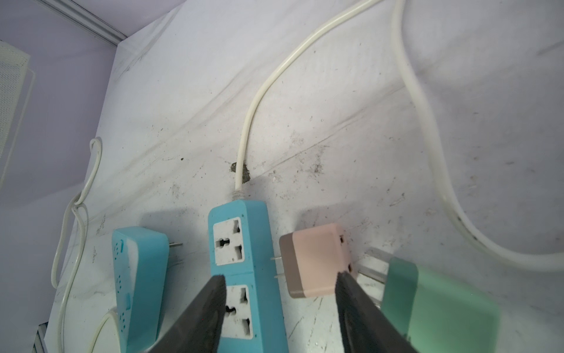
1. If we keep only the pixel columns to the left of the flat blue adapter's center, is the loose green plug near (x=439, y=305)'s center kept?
no
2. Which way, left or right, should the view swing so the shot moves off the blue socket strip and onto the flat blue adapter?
left
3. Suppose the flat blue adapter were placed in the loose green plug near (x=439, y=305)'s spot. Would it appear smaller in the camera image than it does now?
no
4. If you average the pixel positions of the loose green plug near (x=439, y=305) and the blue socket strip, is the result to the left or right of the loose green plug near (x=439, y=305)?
left
